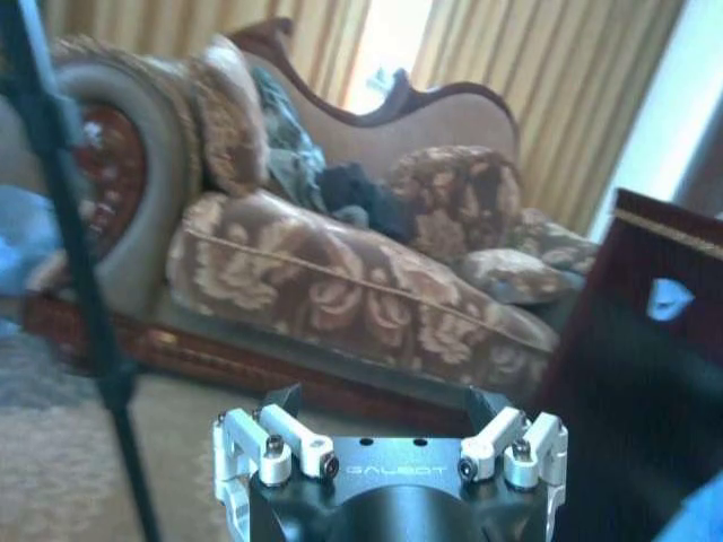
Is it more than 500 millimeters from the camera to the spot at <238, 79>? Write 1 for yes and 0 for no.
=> 1
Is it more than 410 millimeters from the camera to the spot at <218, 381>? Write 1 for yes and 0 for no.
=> 1
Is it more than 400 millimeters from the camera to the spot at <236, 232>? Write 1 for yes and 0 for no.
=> 1
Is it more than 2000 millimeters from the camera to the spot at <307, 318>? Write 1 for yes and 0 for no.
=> 0
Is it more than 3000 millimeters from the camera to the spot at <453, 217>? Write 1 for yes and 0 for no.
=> 0
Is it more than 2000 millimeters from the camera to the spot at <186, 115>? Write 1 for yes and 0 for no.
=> 0
